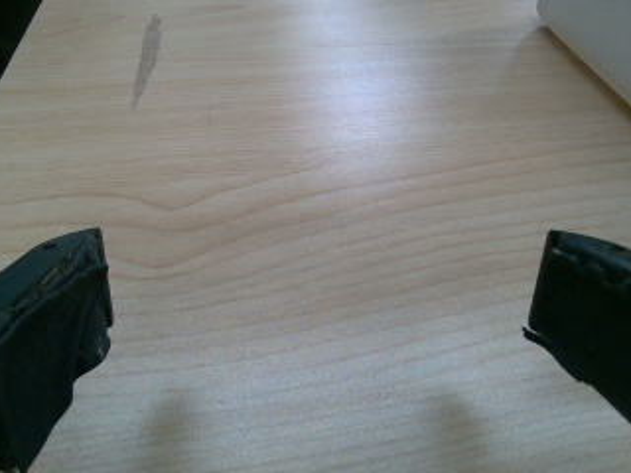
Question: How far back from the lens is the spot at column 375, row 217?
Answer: approx. 0.151 m

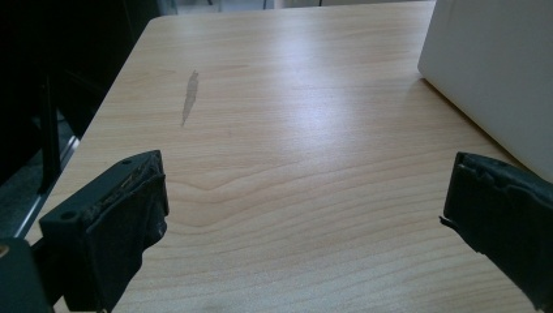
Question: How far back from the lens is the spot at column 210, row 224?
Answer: approx. 0.144 m

